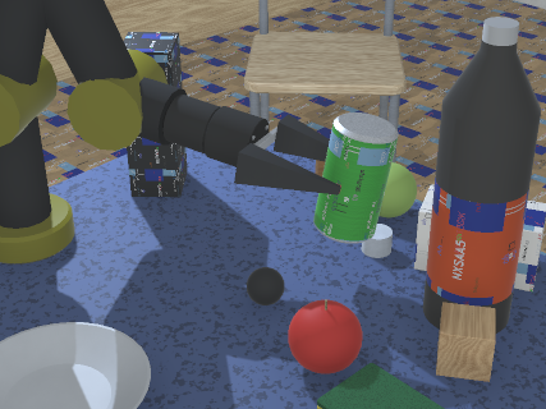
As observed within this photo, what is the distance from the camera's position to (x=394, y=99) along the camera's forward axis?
238.2cm

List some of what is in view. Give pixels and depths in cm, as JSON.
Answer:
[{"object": "block", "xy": [466, 341], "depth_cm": 81.0}, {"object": "ball", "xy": [265, 285], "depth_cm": 90.7}, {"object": "cap", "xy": [379, 242], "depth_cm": 99.5}]

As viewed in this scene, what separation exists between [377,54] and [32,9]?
1792 mm

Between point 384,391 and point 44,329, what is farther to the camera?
point 44,329

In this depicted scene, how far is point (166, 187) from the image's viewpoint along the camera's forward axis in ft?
3.670

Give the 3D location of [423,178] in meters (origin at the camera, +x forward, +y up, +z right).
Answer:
(2.870, 0.085, 0.488)

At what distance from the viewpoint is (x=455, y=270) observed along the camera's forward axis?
85.0 cm

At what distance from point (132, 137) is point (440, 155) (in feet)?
1.113

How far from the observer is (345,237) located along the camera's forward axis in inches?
35.68

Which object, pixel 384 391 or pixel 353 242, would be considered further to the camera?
pixel 353 242

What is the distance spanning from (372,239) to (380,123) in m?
0.160

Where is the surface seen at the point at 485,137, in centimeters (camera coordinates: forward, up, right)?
(77.2, 5.9, 18.5)

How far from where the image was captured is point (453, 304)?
2.784 ft

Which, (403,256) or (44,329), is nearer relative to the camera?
(44,329)

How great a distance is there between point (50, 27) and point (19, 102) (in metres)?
0.083

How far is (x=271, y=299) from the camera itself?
2.995 ft

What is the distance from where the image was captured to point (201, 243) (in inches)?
40.73

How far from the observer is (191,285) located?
0.963 metres
